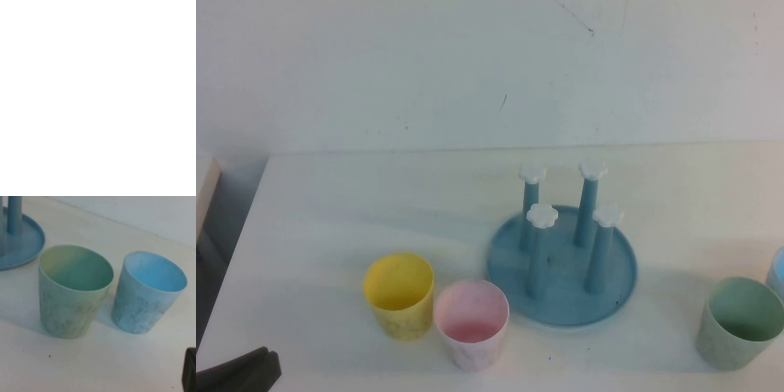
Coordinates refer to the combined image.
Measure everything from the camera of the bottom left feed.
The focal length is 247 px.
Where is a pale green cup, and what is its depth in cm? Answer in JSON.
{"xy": [73, 290], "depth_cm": 22.4}
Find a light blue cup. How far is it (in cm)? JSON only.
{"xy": [149, 292], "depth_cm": 26.1}
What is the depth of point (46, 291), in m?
0.236
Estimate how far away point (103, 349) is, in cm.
29.5
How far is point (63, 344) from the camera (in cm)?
28.4
